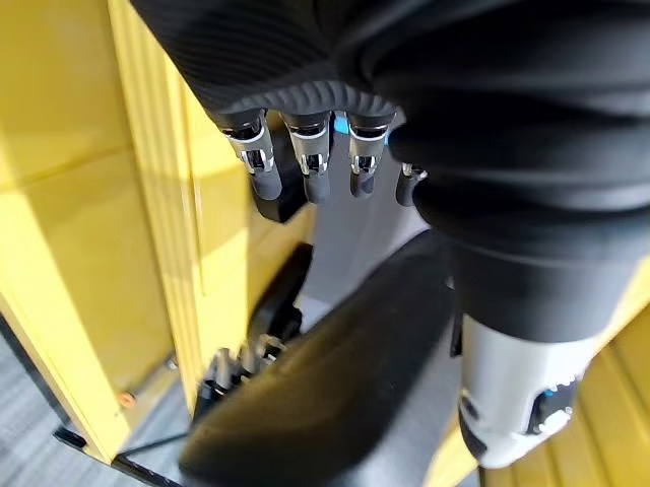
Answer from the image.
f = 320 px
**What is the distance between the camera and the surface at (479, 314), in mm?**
71

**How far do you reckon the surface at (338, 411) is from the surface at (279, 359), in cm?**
6.4

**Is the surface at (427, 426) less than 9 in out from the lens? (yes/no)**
Yes.

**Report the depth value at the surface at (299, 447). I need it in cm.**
12.2

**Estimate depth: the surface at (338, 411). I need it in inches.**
5.2

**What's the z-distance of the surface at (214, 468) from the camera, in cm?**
12.5

